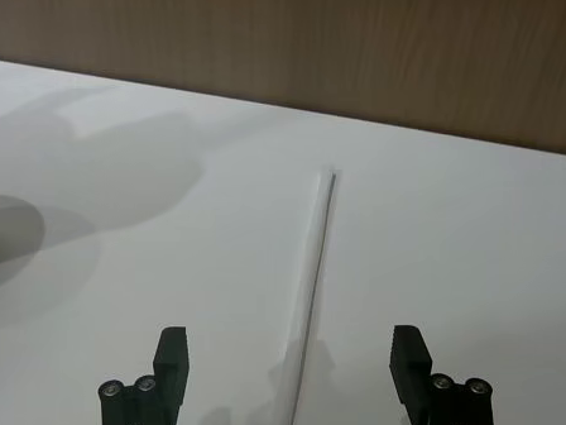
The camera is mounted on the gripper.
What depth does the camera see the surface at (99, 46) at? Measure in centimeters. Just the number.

43.9

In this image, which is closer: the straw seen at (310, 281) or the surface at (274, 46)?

straw seen at (310, 281)

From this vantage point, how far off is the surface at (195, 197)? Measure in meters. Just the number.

0.313

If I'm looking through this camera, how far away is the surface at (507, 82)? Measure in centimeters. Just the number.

37.2

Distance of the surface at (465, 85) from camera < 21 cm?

no

